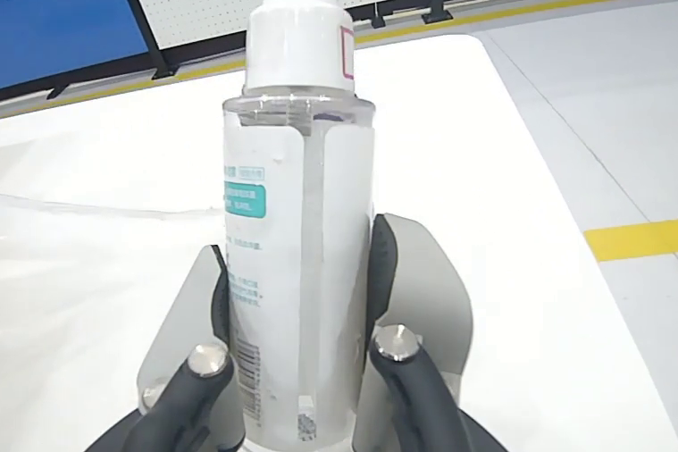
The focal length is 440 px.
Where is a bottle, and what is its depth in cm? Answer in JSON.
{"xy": [298, 130], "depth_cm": 9.3}
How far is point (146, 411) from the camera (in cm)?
7.7
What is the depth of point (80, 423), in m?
0.180
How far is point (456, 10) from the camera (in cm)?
214.9
